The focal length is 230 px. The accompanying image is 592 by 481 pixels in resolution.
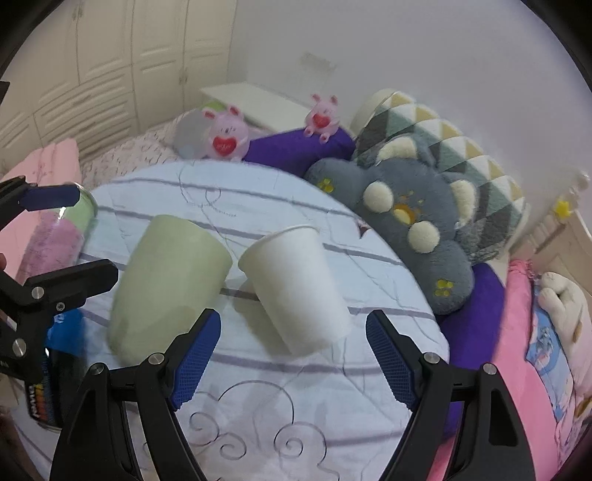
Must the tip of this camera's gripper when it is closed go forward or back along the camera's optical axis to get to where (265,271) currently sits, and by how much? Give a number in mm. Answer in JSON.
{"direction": "forward", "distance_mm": 38}

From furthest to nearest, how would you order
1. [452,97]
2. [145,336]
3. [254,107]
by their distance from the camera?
[254,107] → [452,97] → [145,336]

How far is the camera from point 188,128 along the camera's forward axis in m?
0.91

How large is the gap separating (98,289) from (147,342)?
5.2cm

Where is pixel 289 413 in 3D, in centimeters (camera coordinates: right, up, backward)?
(-0.1, -12.8, -15.1)

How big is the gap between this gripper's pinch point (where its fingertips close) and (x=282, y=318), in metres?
0.04

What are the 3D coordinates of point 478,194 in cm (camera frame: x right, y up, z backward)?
(58.7, 18.5, -52.2)

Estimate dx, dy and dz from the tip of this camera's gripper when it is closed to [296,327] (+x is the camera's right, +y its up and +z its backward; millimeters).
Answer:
(3, -16, -27)

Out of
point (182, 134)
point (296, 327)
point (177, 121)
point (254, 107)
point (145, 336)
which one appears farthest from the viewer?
point (177, 121)

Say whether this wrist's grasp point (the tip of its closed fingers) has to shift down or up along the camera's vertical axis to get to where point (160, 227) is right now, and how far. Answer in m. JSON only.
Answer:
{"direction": "up", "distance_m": 0.056}

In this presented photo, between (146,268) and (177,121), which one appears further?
(177,121)

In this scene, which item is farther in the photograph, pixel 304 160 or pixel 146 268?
pixel 304 160

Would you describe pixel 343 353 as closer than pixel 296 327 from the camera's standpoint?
No

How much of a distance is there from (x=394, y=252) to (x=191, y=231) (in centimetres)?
59.6

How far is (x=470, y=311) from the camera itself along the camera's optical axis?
432 mm

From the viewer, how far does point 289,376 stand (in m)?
0.17

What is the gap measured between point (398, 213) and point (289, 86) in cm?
106.3

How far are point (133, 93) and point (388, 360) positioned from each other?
1846mm

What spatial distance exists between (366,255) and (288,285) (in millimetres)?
131

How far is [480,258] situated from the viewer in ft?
1.84

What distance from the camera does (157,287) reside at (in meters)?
0.13

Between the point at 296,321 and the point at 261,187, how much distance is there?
0.623 ft

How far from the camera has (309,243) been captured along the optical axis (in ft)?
0.55

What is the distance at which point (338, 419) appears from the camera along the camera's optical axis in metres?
0.15

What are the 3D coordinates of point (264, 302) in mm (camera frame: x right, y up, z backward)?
(-21, -38, -175)

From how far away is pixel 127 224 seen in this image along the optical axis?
21.6cm

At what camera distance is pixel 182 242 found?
14.2 cm
